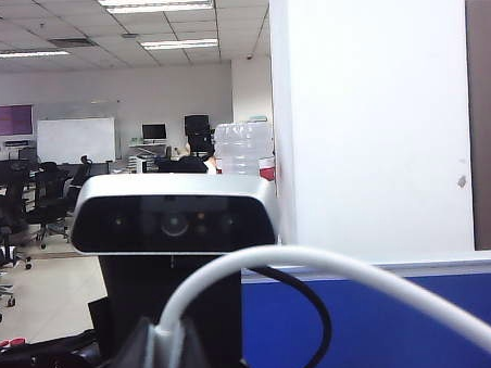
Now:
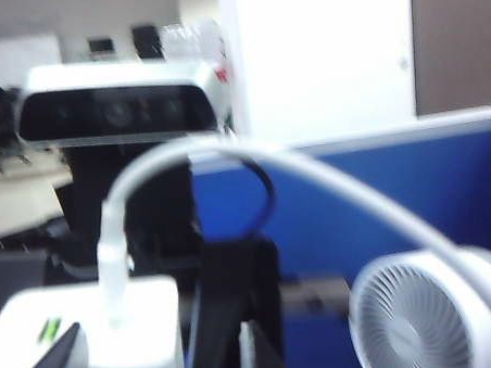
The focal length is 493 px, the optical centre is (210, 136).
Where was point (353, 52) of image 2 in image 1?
[408, 163]
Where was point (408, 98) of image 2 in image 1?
[466, 218]
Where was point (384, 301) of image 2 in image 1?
out of view
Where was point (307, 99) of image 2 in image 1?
[358, 206]
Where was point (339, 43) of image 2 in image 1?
[394, 153]
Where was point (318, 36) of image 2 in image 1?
[372, 144]
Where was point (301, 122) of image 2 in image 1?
[350, 229]
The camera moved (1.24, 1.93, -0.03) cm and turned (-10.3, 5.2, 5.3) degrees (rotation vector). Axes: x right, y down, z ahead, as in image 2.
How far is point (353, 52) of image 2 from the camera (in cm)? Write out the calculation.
Match in image 1: (408, 163)
Lens distortion: small
Corrected for the turn = (408, 163) rotated by (10.3, -5.2, -5.3) degrees = (357, 59)
Disparity in y = 59 - 52 = 7 px, too small to triangulate
Estimated depth ≈ 160.6 cm
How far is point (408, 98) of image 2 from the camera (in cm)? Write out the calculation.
Match in image 1: (466, 218)
Lens distortion: small
Corrected for the turn = (466, 218) rotated by (10.3, -5.2, -5.3) degrees = (412, 106)
Disparity in y = 106 - 98 = 8 px, too small to triangulate
Estimated depth ≈ 165.3 cm
